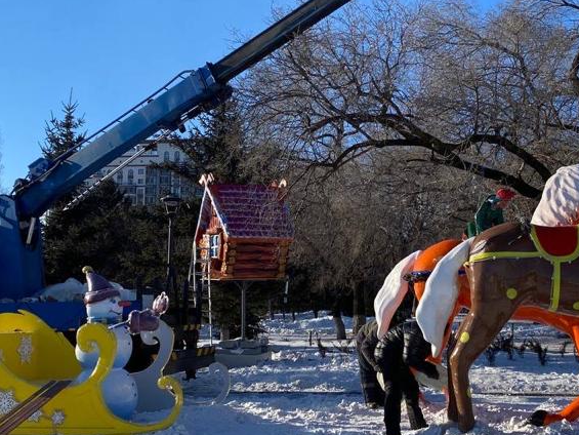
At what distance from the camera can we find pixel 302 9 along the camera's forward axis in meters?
13.5

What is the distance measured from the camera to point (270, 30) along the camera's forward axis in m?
13.7

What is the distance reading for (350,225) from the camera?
17.5 meters

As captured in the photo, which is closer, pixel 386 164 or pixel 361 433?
pixel 361 433

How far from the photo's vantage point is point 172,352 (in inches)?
446

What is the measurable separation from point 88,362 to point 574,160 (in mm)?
10498

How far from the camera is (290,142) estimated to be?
1451cm

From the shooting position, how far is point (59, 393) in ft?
25.2

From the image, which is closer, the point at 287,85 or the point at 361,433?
the point at 361,433

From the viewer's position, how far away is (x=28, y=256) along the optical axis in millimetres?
14275

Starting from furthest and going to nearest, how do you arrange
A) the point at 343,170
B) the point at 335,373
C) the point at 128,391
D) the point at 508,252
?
the point at 343,170
the point at 335,373
the point at 128,391
the point at 508,252

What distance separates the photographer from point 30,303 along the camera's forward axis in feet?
41.0

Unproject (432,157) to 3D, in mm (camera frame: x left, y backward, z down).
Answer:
(-2861, -15151, -1196)

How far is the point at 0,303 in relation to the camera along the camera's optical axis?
12492mm

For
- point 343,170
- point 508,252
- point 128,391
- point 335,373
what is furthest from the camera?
point 343,170

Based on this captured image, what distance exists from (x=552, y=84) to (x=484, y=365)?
19.3 ft

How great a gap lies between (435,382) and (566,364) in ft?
29.3

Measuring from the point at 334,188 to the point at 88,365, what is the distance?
9222mm

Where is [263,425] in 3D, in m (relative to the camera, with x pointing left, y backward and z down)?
(0.27, -8.19, 2.21)

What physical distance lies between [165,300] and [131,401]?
5.36ft

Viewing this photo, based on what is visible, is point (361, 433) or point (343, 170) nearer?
point (361, 433)

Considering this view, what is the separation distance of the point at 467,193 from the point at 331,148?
119 inches

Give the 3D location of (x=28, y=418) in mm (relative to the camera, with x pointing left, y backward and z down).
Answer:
(2456, -7348, 1886)
